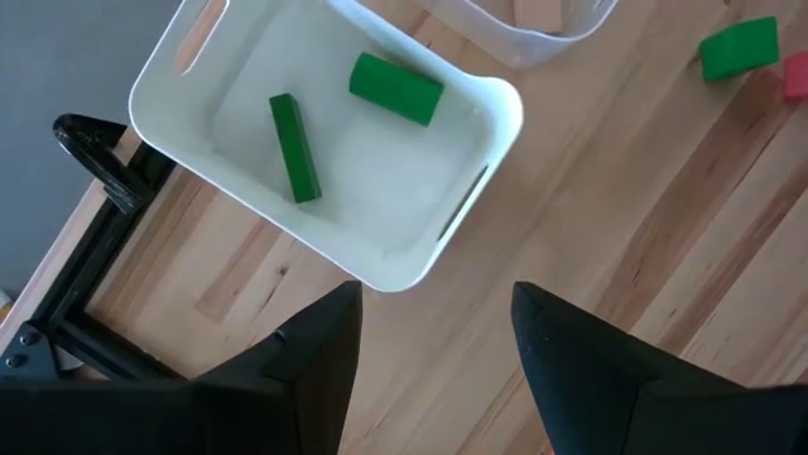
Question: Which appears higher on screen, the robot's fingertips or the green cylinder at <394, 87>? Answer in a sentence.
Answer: The green cylinder at <394, 87> is higher in the photo.

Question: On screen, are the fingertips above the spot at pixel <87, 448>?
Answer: Yes.

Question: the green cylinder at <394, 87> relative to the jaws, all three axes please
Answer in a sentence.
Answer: To bring the fingertips to the green cylinder at <394, 87>, the gripper must move 0.019 m left, 0.052 m up and 0.200 m forward.

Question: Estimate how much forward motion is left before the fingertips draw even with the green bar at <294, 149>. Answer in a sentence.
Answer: The axial distance from the jaws to the green bar at <294, 149> is 0.188 m.

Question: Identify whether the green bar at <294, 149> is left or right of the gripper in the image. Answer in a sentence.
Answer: The lateral correction needed for the green bar at <294, 149> is to the left.

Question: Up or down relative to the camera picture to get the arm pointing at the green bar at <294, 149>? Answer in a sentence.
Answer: In the wrist camera image, pointing straight at the green bar at <294, 149> requires the gripper to move up.

